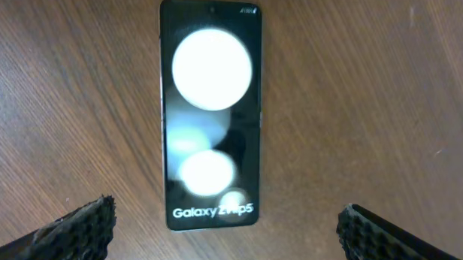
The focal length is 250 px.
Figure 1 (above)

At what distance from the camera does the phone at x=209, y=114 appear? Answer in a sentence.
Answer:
The phone at x=209, y=114 has a depth from the camera of 175 millimeters.
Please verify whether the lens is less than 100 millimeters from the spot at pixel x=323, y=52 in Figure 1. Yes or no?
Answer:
No
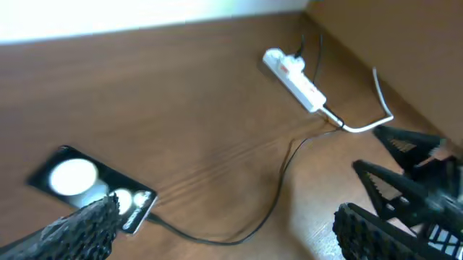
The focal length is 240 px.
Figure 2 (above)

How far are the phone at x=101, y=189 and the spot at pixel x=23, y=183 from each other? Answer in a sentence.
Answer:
The segment joining the phone at x=101, y=189 and the spot at pixel x=23, y=183 has a length of 99 millimeters.
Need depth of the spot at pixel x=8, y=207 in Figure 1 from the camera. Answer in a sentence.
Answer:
The spot at pixel x=8, y=207 in Figure 1 appears at a camera distance of 166 millimeters.
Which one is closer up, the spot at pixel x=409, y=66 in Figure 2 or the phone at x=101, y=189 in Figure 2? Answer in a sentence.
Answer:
From the camera's viewpoint, the closer of the spot at pixel x=409, y=66 in Figure 2 and the phone at x=101, y=189 in Figure 2 is the phone at x=101, y=189 in Figure 2.
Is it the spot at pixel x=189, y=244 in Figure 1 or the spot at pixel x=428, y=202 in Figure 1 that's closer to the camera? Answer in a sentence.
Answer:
Of the spot at pixel x=189, y=244 in Figure 1 and the spot at pixel x=428, y=202 in Figure 1, the shallower in depth is the spot at pixel x=189, y=244 in Figure 1.
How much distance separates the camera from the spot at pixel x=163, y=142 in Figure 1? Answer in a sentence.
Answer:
Measured from the camera, the spot at pixel x=163, y=142 in Figure 1 is 176 millimeters away.
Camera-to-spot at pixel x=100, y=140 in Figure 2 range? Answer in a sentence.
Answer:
By my estimate, the spot at pixel x=100, y=140 in Figure 2 is 382 millimeters from the camera.
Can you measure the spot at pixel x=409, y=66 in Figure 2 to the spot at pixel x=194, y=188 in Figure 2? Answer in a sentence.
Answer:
The vector from the spot at pixel x=409, y=66 in Figure 2 to the spot at pixel x=194, y=188 in Figure 2 has a length of 792 millimeters.
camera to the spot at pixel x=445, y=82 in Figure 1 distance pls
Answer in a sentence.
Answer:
The depth at the spot at pixel x=445, y=82 in Figure 1 is 216 millimeters.
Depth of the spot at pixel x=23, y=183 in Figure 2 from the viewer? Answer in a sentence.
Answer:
The z-distance from the camera to the spot at pixel x=23, y=183 in Figure 2 is 316 millimeters.
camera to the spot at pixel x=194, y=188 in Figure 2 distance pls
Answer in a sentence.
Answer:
The camera sees the spot at pixel x=194, y=188 in Figure 2 at a depth of 387 millimeters.
